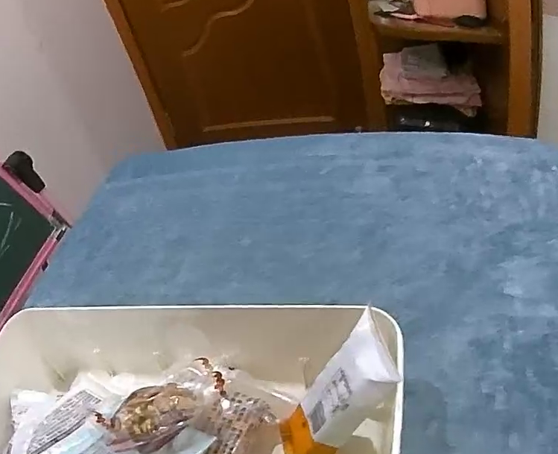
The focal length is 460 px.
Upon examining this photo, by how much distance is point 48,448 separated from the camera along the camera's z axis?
231mm

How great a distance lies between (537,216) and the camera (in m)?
0.445

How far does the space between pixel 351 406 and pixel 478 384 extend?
0.134 m

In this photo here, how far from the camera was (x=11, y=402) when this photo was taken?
0.308 metres

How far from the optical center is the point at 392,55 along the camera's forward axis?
1.428 metres

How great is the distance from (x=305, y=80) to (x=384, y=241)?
135.2 cm

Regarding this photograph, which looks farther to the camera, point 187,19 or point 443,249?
point 187,19

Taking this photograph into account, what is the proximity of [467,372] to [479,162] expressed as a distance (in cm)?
31.1

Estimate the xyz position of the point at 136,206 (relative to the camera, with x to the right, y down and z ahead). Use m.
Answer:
(-0.186, -0.033, 0.589)

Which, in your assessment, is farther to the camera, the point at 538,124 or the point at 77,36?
the point at 77,36

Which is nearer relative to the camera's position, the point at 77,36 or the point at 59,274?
the point at 59,274

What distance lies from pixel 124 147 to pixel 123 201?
3.730 feet

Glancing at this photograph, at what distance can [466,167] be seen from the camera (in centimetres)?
53.0

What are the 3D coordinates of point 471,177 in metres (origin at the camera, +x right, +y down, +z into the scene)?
(0.228, -0.071, 0.513)

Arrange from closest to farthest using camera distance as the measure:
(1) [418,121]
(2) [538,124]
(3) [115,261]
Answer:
(3) [115,261], (2) [538,124], (1) [418,121]

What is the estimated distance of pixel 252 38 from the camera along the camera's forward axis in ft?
5.222

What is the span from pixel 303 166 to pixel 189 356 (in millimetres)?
324

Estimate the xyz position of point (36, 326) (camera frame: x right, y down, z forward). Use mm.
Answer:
(-206, 76, 343)

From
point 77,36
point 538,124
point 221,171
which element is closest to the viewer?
point 221,171

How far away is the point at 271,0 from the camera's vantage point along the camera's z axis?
4.866ft

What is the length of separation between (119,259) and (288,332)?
282 millimetres

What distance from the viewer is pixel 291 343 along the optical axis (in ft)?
0.993

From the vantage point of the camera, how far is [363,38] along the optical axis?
149.8 centimetres
